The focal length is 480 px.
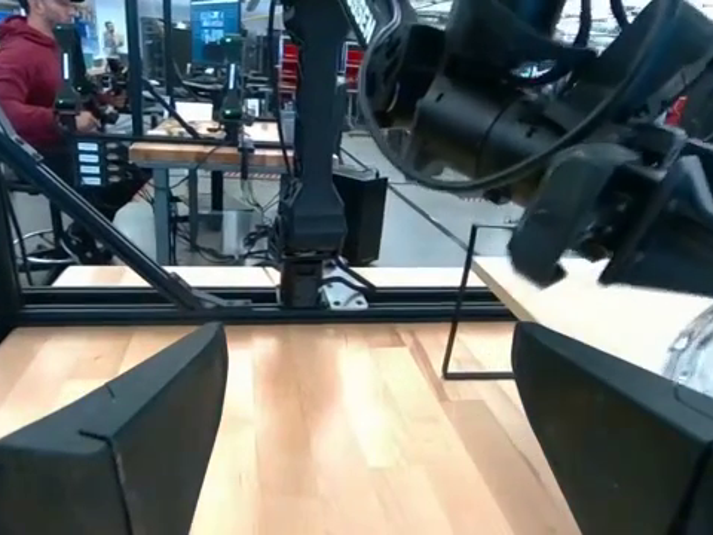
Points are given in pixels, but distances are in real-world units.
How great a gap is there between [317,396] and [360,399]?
44 millimetres

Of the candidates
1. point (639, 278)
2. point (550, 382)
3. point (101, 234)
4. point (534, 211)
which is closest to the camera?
point (550, 382)

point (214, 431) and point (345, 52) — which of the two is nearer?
point (214, 431)

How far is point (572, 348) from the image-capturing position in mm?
92

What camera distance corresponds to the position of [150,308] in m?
0.605

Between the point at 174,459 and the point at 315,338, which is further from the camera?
the point at 315,338

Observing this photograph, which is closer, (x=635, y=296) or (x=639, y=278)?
(x=639, y=278)

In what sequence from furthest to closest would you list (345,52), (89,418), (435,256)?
(435,256)
(345,52)
(89,418)

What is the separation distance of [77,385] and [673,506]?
0.522 meters

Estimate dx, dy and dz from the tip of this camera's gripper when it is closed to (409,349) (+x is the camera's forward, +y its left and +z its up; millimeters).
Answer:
(486, -61, -83)

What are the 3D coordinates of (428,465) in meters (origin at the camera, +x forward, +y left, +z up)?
(0.421, -0.061, -0.171)

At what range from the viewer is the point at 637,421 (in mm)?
72

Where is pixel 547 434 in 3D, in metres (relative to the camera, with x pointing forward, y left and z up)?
(0.095, -0.036, -0.032)

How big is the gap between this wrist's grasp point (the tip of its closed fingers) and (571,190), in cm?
11.5

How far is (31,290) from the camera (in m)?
0.599

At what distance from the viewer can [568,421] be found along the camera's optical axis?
0.088 m

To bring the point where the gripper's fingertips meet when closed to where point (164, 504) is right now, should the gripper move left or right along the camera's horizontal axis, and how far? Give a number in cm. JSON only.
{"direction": "left", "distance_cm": 3.2}

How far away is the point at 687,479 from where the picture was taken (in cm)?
6.4

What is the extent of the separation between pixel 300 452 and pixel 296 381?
0.105 meters

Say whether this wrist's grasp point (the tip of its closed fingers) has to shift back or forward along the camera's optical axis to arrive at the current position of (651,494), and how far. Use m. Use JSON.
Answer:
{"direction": "back", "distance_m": 0.039}

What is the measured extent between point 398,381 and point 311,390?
0.324 feet

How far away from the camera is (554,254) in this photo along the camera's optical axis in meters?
0.189

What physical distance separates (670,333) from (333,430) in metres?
0.285

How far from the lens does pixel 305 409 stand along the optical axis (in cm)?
47.4

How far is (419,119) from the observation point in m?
0.295

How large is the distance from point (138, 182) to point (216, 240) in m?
0.962

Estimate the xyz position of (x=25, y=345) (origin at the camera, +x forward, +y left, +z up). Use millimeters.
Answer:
(522, 379, -90)
